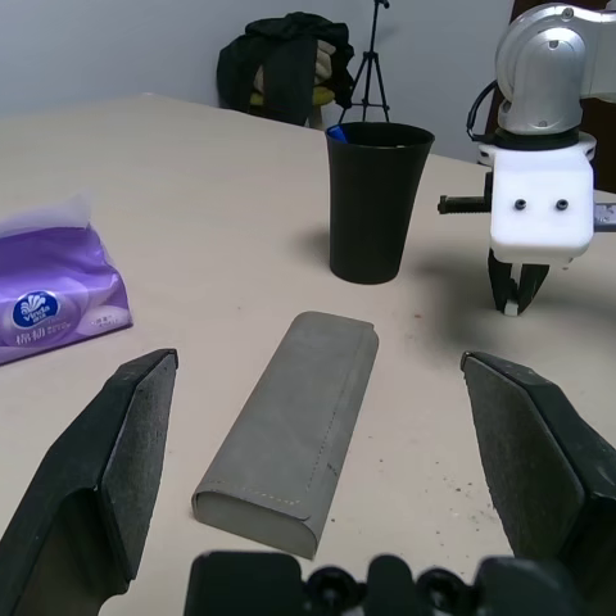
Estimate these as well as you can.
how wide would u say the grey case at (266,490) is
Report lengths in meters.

roughly 0.055 m

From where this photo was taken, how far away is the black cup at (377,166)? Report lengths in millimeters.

Estimated at 355 mm.

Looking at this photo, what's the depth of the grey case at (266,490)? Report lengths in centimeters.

The depth is 21.8 cm.

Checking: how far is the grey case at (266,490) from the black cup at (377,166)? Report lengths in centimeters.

Roughly 23.8 cm.

